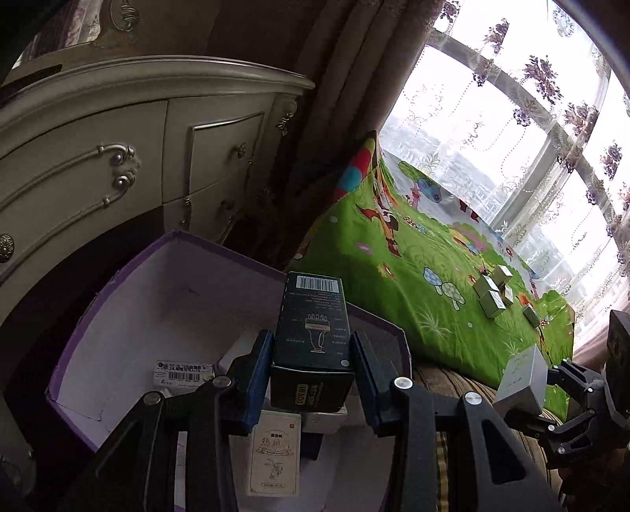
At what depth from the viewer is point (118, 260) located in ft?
0.86

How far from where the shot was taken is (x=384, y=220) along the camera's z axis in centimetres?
45.2

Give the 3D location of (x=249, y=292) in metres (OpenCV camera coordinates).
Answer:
(-0.075, 0.026, 0.291)

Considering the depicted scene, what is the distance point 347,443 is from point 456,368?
180 mm

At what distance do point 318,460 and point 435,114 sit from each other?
895 millimetres

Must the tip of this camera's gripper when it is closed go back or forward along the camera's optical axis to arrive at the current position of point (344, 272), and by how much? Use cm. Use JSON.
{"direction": "forward", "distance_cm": 15.4}

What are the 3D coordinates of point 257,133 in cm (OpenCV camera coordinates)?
(-10.5, -27.7, 42.1)

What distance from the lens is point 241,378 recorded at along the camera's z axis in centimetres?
8.2

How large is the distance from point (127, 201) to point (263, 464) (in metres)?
0.33

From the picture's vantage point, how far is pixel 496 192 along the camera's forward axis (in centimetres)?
66.2

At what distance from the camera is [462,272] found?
0.45 m

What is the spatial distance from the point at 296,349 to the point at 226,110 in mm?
332

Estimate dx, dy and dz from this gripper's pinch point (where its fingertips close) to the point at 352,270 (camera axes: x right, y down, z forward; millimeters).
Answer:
(51, -37, 155)

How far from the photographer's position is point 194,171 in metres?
0.29

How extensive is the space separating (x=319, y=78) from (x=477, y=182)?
2.063 feet

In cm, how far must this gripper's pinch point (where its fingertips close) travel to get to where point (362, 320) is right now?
15.4

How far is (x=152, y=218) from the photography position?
283 mm

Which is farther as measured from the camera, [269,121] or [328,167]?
[328,167]

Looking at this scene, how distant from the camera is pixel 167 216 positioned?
0.997ft

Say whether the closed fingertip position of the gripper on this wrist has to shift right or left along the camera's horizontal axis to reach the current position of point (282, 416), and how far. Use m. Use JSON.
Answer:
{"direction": "left", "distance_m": 0.028}

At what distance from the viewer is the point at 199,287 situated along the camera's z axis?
12.37 inches

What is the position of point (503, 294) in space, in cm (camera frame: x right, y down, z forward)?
(48.6, 5.8, 46.8)

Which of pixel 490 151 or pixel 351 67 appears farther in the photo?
pixel 490 151

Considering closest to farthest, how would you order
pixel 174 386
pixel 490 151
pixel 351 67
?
1. pixel 174 386
2. pixel 351 67
3. pixel 490 151

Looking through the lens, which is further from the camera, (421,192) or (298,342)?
(421,192)

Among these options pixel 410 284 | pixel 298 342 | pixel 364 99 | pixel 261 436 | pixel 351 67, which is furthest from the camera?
pixel 364 99

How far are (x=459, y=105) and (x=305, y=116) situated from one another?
0.51m
